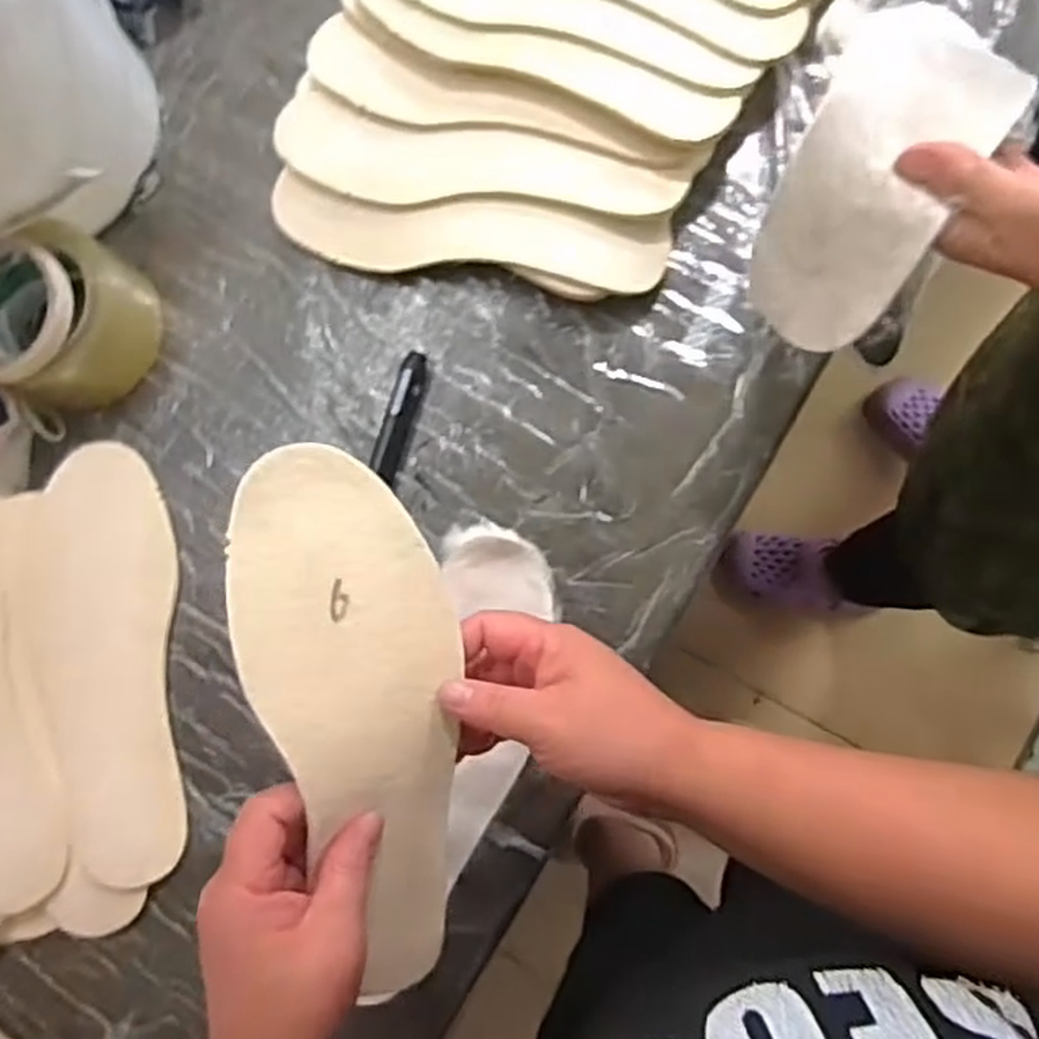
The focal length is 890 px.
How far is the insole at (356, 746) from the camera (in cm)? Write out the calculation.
Endpoints: (253, 463), (432, 970)
Actual size ≈ 24.4 cm
Size in the image = √((432 − 253)² + (970 − 463)²) = 538 px
Distance from the camera = focal length × actual size ÷ size in the image = 890 × 24.4 ÷ 538 = 40.4 cm
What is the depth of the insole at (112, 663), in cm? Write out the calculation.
Endpoints: (104, 442), (118, 888)
Actual size ≈ 28.5 cm
Size in the image = √((118 − 104)² + (888 − 442)²) = 446 px
Distance from the camera = focal length × actual size ÷ size in the image = 890 × 28.5 ÷ 446 = 56.9 cm
